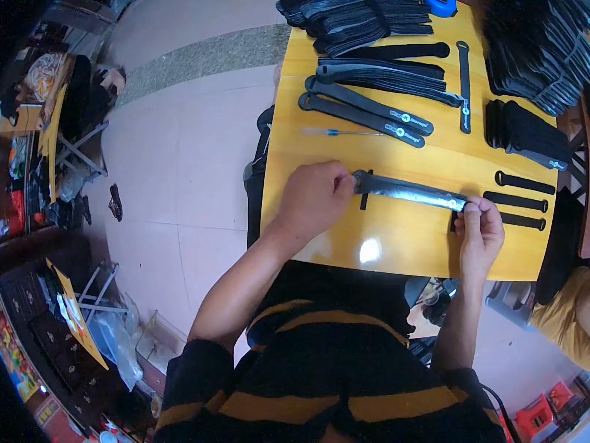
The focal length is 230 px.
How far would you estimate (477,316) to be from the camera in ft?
0.83

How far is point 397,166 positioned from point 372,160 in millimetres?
39

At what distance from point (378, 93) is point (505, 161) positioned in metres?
0.25

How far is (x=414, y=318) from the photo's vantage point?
61.3 cm

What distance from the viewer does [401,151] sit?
0.30 metres

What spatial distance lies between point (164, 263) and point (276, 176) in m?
1.01

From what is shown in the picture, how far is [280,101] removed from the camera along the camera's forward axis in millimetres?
322

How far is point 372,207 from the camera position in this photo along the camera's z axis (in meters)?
0.33

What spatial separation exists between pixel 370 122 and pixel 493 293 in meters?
0.99

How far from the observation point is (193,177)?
0.92 meters

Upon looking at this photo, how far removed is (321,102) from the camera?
1.013 feet

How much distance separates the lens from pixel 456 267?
0.31 metres

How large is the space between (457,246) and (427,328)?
0.48 m

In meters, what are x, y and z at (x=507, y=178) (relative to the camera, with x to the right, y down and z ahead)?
(0.367, -0.078, 0.262)

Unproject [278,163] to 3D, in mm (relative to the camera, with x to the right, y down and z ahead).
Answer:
(-26, -88, 342)

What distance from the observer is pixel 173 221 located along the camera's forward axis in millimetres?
989

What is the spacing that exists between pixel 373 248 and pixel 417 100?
248 millimetres

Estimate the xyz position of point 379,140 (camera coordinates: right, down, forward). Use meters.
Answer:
(0.121, -0.121, 0.305)
